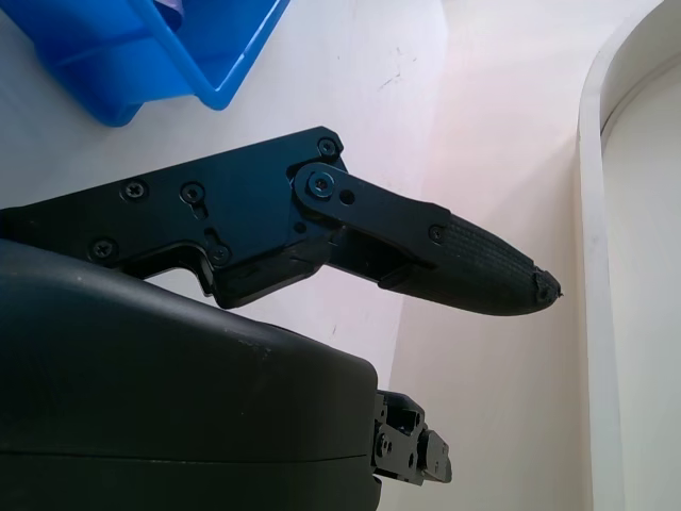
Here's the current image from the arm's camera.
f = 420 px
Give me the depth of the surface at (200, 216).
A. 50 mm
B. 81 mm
B
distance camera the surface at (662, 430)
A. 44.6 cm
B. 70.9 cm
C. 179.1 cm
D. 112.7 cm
A
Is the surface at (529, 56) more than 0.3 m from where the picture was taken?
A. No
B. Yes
B
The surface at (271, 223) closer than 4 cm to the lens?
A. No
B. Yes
A
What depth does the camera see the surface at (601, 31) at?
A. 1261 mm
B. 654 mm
B
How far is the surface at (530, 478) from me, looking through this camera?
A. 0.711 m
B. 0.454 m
B
